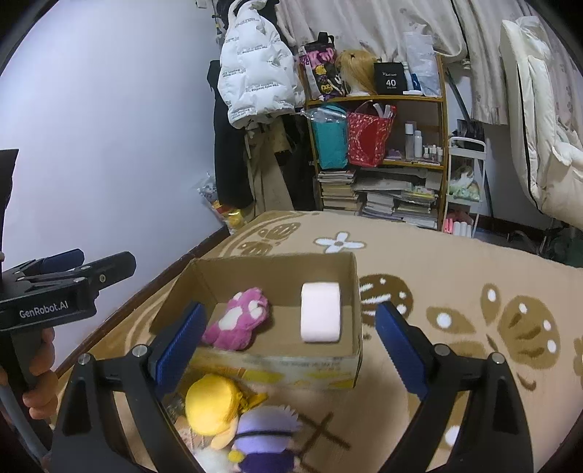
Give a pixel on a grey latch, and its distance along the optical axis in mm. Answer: Not in frame.
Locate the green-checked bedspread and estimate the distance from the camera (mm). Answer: No green-checked bedspread in view.
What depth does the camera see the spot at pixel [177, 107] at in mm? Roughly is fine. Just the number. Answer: 971
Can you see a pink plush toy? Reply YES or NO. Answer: YES.
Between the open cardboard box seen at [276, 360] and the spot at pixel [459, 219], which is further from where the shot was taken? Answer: spot at pixel [459, 219]
